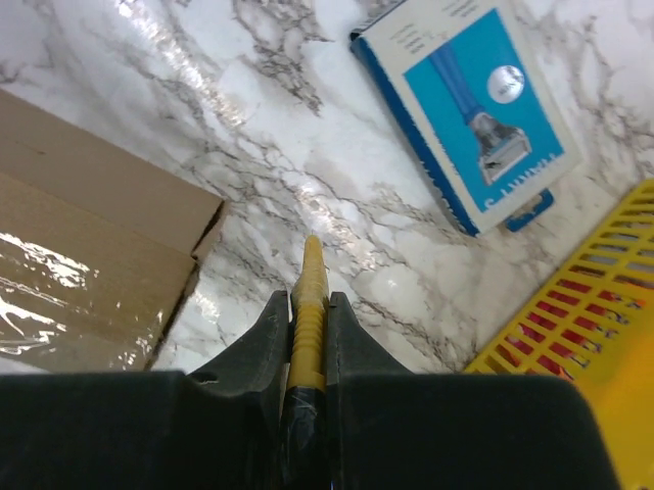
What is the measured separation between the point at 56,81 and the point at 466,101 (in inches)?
12.01

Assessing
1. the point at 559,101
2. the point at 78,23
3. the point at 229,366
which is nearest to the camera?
the point at 229,366

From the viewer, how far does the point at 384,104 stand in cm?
33.2

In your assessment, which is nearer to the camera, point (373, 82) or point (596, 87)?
point (373, 82)

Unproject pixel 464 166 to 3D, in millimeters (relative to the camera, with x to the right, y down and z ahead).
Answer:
(110, -66, 329)

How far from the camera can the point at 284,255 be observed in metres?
0.342

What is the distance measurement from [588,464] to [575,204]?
1.379 ft

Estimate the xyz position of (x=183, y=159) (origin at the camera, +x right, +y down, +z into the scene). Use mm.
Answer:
(-113, -68, 310)

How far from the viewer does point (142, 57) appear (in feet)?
0.950

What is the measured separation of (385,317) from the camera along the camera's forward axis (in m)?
0.374

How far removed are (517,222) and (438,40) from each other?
16.8 cm

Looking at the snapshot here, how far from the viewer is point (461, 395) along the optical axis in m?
0.039

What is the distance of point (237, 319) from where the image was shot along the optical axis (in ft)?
1.133

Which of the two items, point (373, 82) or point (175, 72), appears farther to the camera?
point (373, 82)

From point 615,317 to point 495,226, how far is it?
12.2 cm

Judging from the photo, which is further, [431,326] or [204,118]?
[431,326]

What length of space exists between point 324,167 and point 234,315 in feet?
0.483

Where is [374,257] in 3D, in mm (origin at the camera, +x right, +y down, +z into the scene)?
(40, 9, 359)

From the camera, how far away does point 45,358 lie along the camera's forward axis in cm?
14.2

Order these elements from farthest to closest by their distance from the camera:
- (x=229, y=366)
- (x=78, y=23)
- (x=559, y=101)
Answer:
1. (x=559, y=101)
2. (x=78, y=23)
3. (x=229, y=366)

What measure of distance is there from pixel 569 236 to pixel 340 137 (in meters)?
0.252

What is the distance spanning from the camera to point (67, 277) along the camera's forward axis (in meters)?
0.138

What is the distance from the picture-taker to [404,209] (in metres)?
0.355
